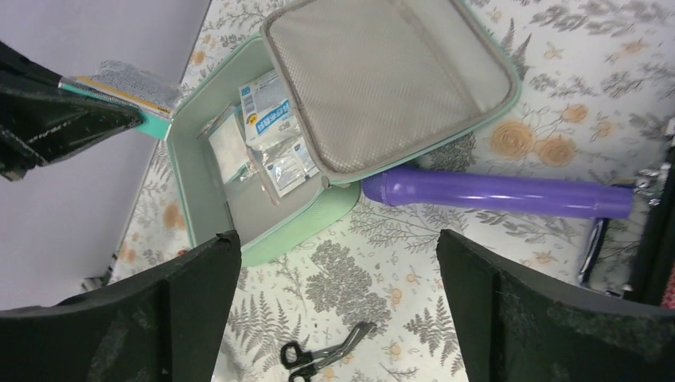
1. Is the scissors located on the left relative to the gripper in this image? Yes or no?
Yes
2. Does the TCP fall short of the scissors after 1.6 centimeters along its heading? Yes or no?
Yes
